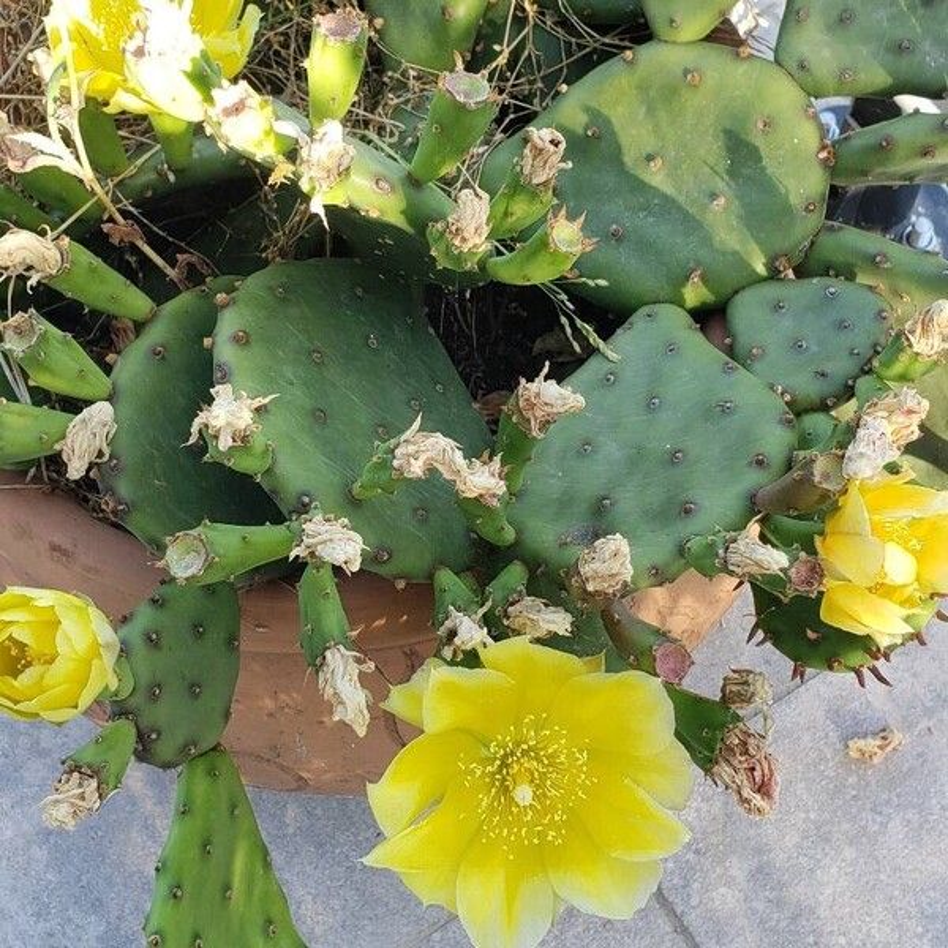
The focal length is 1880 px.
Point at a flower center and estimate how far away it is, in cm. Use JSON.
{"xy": [528, 784], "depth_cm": 53.8}
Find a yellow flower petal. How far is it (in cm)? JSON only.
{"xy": [616, 711], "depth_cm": 52.5}
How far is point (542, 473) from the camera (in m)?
0.606
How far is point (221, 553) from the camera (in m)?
0.513
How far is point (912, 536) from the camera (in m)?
0.535
